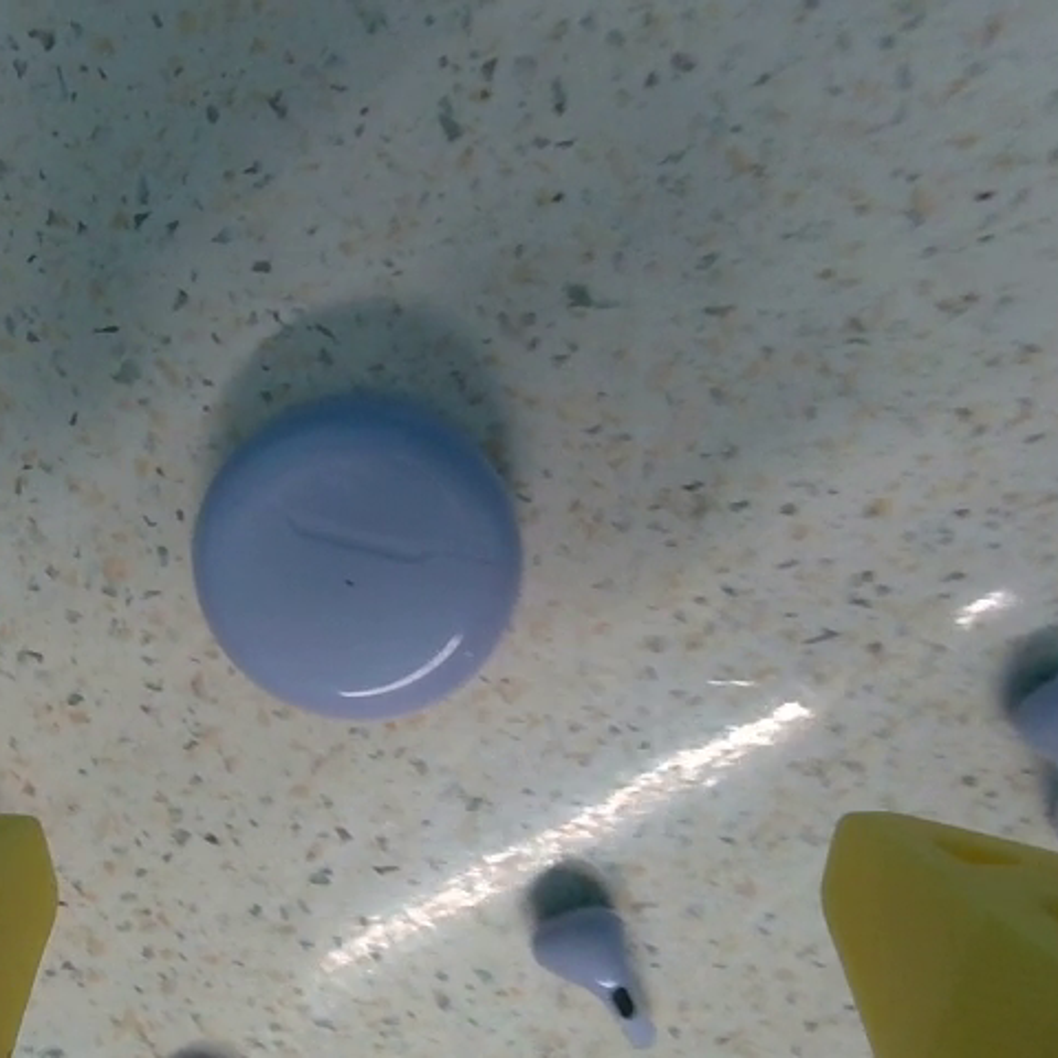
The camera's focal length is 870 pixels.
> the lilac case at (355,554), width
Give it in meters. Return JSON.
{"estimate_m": 0.047}
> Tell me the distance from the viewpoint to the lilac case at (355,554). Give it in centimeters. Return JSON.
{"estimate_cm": 12.2}
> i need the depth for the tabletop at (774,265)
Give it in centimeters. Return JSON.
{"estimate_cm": 12.8}
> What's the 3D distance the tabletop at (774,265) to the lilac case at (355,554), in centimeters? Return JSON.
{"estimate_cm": 7.6}
